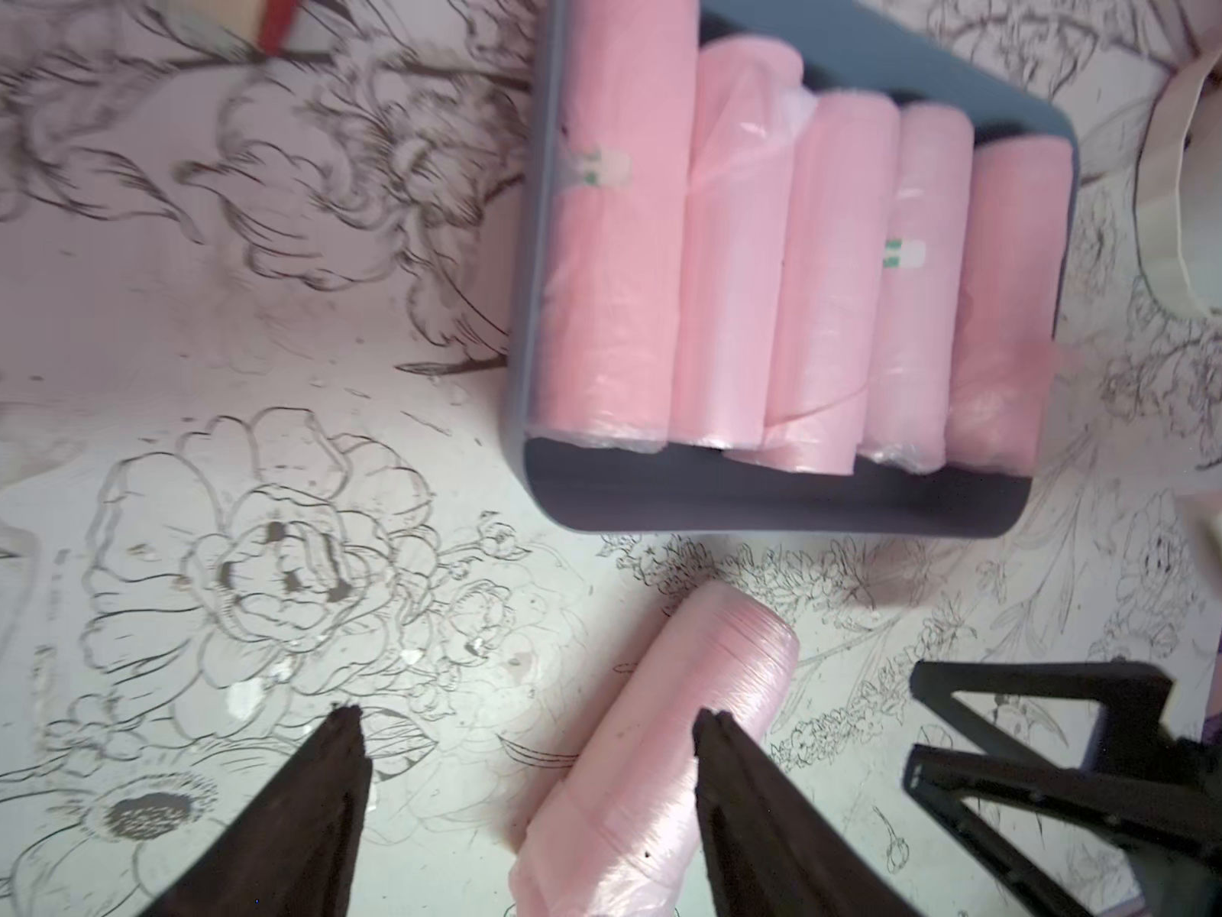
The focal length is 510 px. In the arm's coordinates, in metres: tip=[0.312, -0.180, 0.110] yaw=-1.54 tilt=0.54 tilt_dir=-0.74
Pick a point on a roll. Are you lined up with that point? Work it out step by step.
Roll: at (612, 284)
Going straight down, the gripper lands at: (430, 570)
Gap right in the image ≈ 0.048 m
Gap up in the image ≈ 0.091 m
Image right, in the arm's axes = (cos(yaw), sin(yaw)) = (cos(-1.54), sin(-1.54)) = (0.031, -1.000)
Image up, in the arm's axes = (-sin(yaw), cos(yaw)) = (1.000, 0.031)
Move = gap right * image right + gap up * image up = 0.048 * (0.031, -1.000) + 0.091 * (1.000, 0.031) = (0.092, -0.045) m
New position = tip + move = (0.312, -0.180) + (0.092, -0.045) = (0.404, -0.225) m
Length of the move = sqrt(0.092^2 + (-0.045)^2) = 0.102 m
Lined up (within 0.02 m)? 0.102 >= 0.02, so no
